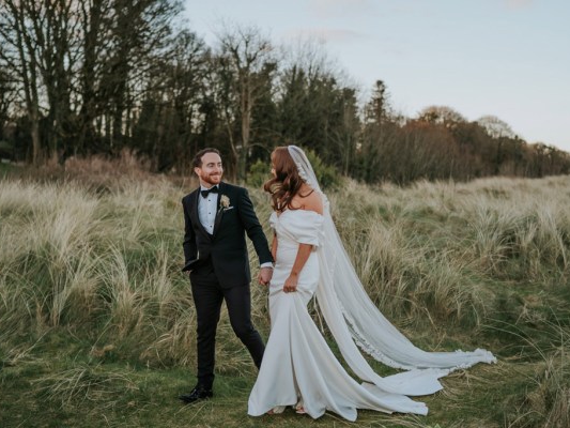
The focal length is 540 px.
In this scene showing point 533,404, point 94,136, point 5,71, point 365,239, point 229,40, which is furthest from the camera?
point 229,40

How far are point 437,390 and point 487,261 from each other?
3475 mm

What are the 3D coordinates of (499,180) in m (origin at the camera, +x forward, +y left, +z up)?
(22.14, -8.66, 1.36)

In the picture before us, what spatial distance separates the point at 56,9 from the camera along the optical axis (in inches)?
723

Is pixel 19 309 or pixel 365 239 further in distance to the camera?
pixel 365 239

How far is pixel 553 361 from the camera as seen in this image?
400cm

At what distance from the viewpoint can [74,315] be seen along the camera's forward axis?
5035mm

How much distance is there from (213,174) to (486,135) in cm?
5146

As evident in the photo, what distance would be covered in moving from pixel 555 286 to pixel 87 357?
550cm

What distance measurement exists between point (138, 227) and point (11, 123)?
72.0 ft

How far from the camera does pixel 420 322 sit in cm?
583

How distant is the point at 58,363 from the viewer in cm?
432

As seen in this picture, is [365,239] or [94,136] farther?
[94,136]

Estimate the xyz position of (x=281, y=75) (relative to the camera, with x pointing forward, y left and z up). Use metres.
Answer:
(30.68, 0.18, 7.81)

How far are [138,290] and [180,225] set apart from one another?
2.29 metres

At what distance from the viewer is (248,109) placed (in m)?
26.7

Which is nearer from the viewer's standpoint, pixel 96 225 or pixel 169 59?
pixel 96 225

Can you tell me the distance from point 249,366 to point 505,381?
2111 mm

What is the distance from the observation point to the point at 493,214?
830 centimetres

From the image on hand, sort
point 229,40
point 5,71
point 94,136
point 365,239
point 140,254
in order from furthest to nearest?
point 229,40 > point 94,136 > point 5,71 > point 365,239 > point 140,254

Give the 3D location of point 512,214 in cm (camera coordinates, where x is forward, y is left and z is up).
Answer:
(837, -347, -1)

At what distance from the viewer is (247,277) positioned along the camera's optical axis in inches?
147

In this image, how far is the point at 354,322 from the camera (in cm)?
446
